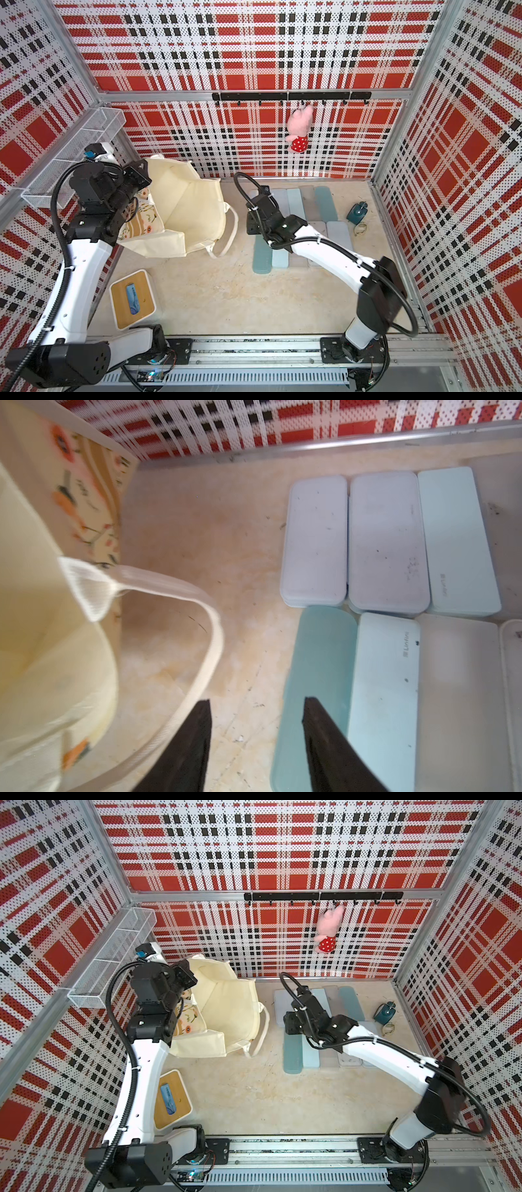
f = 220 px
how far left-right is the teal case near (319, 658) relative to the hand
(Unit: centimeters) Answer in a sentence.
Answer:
With respect to the gripper tips, the lateral displacement of the teal case near (319, 658) is 8.2 cm right.
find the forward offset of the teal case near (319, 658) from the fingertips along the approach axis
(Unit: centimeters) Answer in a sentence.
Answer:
Only counting the approach direction, the teal case near (319, 658) is forward of the fingertip plane by 15.6 cm.
